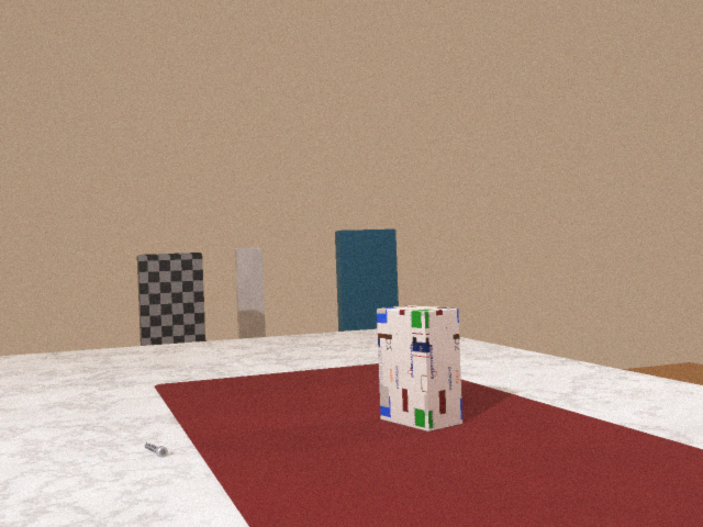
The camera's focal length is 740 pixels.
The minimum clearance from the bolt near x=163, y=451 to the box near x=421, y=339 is 0.18m.
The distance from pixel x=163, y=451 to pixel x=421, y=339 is 0.21m.
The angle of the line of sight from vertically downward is 89°.
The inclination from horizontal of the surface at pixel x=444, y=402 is 90°.
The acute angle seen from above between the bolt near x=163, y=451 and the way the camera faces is 39°.
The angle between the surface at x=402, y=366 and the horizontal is 90°.
